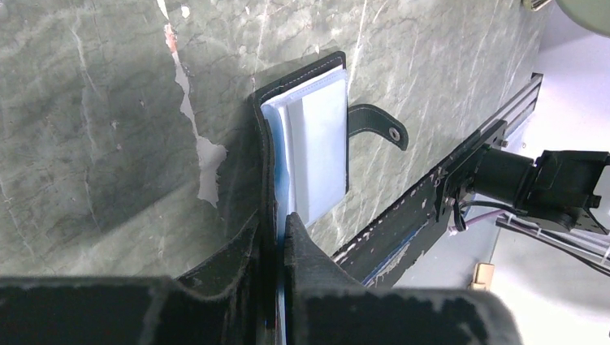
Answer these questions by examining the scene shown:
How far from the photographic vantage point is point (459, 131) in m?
0.415

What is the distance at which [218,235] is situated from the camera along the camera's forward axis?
18.8 centimetres

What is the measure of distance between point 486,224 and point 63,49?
0.754 m

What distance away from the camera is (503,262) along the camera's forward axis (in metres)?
1.039

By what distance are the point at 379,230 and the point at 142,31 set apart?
0.270m

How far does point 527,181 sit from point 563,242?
1.310ft

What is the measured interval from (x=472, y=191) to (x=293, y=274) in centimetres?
43.9

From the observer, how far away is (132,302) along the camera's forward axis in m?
0.032

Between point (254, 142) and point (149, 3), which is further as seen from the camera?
point (254, 142)

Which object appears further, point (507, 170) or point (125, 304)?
point (507, 170)

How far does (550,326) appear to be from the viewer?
0.970 m

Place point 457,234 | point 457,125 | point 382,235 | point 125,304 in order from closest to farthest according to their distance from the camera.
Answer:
point 125,304, point 382,235, point 457,125, point 457,234

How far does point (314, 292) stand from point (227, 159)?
149 millimetres

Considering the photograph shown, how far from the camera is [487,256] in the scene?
2.760 feet

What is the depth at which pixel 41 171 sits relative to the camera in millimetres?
118

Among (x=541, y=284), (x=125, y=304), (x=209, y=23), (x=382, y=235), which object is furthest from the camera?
(x=541, y=284)

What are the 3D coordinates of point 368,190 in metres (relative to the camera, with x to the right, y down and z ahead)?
(0.053, 0.015, 0.296)

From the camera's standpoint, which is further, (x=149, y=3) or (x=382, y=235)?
(x=382, y=235)

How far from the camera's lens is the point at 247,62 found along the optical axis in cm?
16.6

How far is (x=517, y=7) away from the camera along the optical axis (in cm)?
42.2

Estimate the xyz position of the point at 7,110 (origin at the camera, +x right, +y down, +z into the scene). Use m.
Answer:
(-0.093, -0.019, 0.106)

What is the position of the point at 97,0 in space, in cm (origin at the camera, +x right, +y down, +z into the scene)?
(-6.9, -5.8, 11.4)

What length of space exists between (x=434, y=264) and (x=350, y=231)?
0.281 meters
